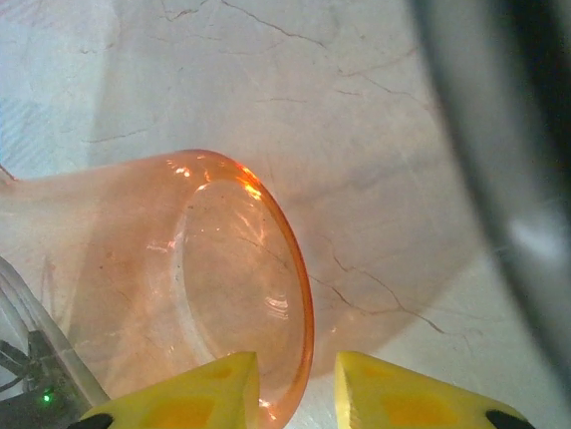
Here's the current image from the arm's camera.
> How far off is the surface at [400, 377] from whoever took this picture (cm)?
7.4 centimeters
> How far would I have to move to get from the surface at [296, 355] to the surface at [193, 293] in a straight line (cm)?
5.3 centimeters
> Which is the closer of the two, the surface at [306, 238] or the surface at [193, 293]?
the surface at [306, 238]
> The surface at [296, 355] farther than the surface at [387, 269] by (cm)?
2.1 centimeters
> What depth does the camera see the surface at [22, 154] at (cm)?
35.8 centimeters
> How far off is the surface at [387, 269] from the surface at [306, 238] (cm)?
2.9 centimeters
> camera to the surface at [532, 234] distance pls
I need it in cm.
7.9 centimeters
